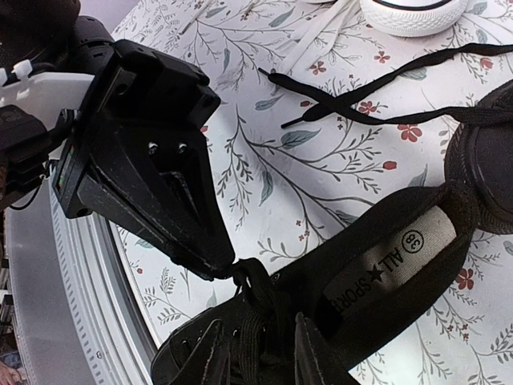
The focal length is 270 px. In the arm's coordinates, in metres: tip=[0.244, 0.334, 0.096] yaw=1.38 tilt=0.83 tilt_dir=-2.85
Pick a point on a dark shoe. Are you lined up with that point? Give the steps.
Dark shoe: pixel (479, 150)
Spot straight below the gripper: (261, 330)
Offset right in the picture ≈ 0.103 m
Offset up in the picture ≈ 0.072 m
Picture right, in the arm's axes = (cos(yaw), sin(yaw)) = (cos(1.38), sin(1.38)) = (0.190, 0.982)
Picture up, in the arm's axes = (-sin(yaw), cos(yaw)) = (-0.982, 0.190)
Move = offset right × picture right + offset up × picture up = 0.103 × (0.190, 0.982) + 0.072 × (-0.982, 0.190) = (-0.051, 0.115) m
Target = tip + move = (0.244, 0.334) + (-0.051, 0.115) = (0.193, 0.449) m
Length of the move = √((-0.051)² + 0.115²) = 0.126 m
Lined up (within 0.02 m)? 0.126 ≥ 0.02, so no
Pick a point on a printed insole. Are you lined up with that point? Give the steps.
Printed insole: pixel (383, 268)
Spot straight below the gripper: (261, 330)
Offset right in the picture ≈ 0.043 m
Offset up in the picture ≈ 0.020 m
Picture right, in the arm's axes = (cos(yaw), sin(yaw)) = (cos(1.38), sin(1.38)) = (0.190, 0.982)
Picture up, in the arm's axes = (-sin(yaw), cos(yaw)) = (-0.982, 0.190)
Move = offset right × picture right + offset up × picture up = 0.043 × (0.190, 0.982) + 0.020 × (-0.982, 0.190) = (-0.011, 0.046) m
Target = tip + move = (0.244, 0.334) + (-0.011, 0.046) = (0.233, 0.380) m
Length of the move = √((-0.011)² + 0.046²) = 0.047 m
Lined up (within 0.02 m)? 0.047 ≥ 0.02, so no
